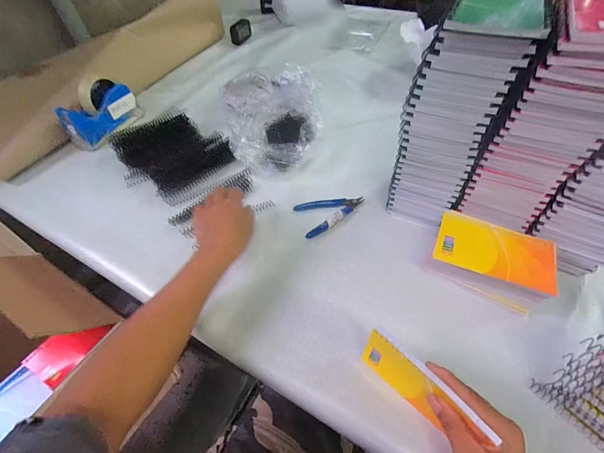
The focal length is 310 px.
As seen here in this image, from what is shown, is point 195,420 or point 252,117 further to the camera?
point 195,420

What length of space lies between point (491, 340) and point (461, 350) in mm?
40

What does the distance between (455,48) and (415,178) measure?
169 mm

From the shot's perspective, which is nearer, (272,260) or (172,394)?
(272,260)

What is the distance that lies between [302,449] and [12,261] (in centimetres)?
59.4

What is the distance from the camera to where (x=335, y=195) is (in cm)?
55.0

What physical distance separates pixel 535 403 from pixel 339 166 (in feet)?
1.454

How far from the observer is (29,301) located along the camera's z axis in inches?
22.73

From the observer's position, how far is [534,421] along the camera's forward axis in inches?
12.26

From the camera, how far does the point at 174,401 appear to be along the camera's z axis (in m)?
1.063

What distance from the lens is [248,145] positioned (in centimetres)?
56.0

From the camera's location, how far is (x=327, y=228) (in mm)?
489

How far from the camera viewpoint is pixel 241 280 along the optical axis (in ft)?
1.439

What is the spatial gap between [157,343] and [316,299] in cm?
20.1

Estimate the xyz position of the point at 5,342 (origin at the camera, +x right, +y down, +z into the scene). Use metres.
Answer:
(-0.633, 0.247, 0.652)

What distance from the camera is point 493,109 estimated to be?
32.5cm

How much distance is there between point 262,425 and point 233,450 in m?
0.047

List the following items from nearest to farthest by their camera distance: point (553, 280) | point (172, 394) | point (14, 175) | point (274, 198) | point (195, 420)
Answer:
1. point (553, 280)
2. point (274, 198)
3. point (14, 175)
4. point (195, 420)
5. point (172, 394)

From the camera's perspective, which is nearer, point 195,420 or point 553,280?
point 553,280

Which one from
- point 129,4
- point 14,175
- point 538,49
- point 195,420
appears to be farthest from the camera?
point 129,4

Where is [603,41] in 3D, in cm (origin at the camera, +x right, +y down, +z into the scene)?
(24.7, -15.2, 25.0)

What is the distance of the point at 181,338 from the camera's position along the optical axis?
1.135ft

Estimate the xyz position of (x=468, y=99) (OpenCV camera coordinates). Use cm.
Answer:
(18.0, -13.7, 33.0)
